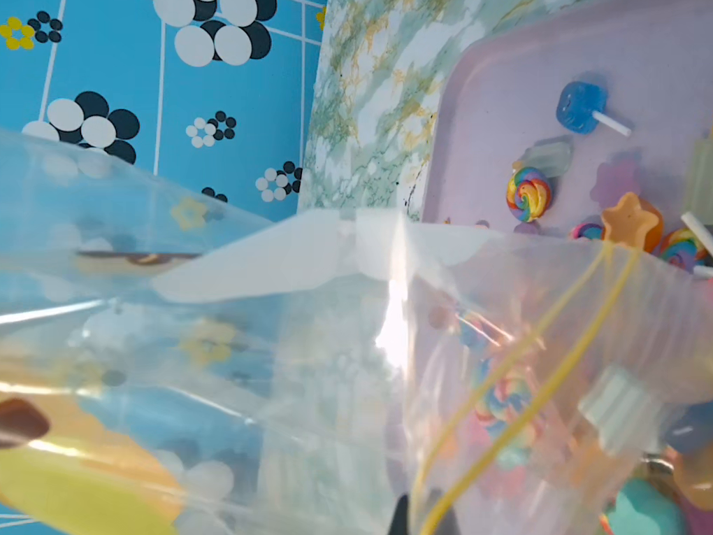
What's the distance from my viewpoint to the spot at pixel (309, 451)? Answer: 4.2 in
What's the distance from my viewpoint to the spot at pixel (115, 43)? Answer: 23.6 in
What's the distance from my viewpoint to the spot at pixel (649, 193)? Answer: 6.6 in
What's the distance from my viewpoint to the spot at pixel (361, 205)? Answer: 17.1 in
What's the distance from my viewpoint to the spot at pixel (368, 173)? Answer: 16.9 in
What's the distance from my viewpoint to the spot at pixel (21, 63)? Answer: 22.4 in
